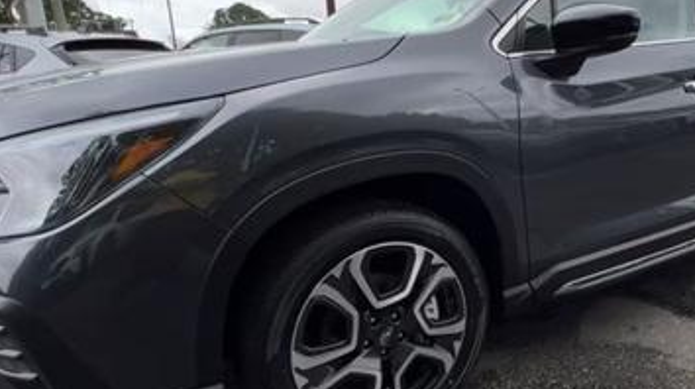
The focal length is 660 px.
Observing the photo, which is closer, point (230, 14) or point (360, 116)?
point (360, 116)

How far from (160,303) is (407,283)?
752mm

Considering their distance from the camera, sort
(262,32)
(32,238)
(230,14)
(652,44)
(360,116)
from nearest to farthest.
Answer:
(32,238), (360,116), (652,44), (262,32), (230,14)

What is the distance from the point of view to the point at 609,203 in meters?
2.43

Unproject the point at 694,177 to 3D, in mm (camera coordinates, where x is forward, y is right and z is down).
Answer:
(2681, 1472, -71)

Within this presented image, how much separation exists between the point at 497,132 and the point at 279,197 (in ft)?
2.56

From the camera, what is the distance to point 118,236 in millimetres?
1634

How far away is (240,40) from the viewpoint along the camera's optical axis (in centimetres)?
1018

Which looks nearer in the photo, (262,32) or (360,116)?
(360,116)

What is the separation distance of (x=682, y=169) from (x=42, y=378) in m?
2.39

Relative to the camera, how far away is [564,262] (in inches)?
93.6

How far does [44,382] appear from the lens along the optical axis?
66.0 inches

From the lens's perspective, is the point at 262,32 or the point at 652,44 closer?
the point at 652,44

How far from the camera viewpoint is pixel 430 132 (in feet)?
6.63

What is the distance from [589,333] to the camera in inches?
114

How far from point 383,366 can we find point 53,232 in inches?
41.2

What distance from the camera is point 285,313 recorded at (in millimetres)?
1857

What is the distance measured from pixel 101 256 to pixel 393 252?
0.84 m

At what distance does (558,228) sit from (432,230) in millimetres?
555

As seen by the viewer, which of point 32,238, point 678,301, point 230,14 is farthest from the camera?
point 230,14

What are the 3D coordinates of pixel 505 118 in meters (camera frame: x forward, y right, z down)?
(2.14, 0.53, -0.25)

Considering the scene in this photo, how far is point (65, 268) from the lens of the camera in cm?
161

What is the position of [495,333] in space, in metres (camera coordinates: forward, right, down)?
(2.98, 0.68, 0.64)
